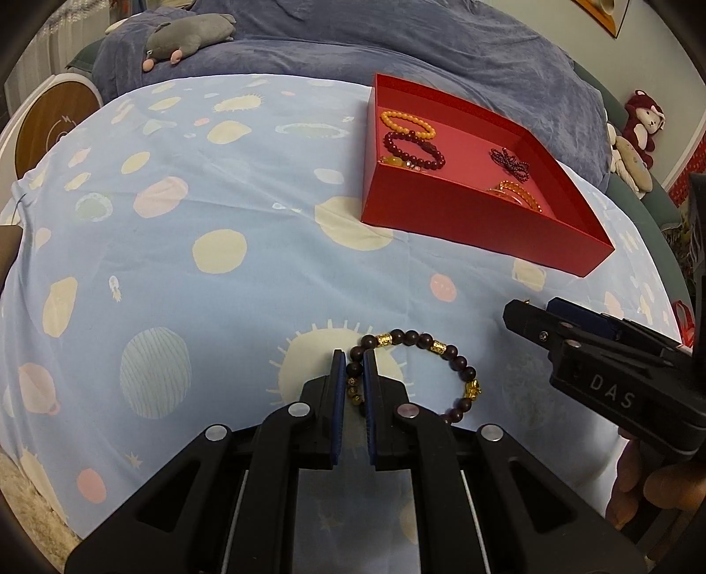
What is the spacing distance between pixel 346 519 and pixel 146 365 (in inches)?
4.69

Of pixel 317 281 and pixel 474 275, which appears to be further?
pixel 474 275

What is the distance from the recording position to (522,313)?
133 mm

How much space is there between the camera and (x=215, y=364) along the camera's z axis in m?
0.11

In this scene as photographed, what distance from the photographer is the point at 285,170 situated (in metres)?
0.19

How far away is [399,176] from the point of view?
14.3 cm

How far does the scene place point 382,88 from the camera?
0.28 metres

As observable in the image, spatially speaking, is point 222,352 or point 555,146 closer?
point 222,352

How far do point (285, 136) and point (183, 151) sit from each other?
9.9 centimetres

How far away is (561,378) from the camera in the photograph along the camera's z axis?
0.08m

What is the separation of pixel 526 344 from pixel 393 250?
110 mm

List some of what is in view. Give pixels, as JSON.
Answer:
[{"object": "grey plush toy", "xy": [190, 35]}]

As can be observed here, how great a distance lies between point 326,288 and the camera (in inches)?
5.73

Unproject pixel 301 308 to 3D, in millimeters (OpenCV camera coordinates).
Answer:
(-26, 11, 137)

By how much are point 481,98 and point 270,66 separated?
2.300 feet

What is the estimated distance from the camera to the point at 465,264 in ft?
0.57

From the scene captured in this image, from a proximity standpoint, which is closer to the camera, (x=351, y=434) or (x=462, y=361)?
(x=351, y=434)

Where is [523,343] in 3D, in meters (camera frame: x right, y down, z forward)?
(0.112, 0.037, 0.151)
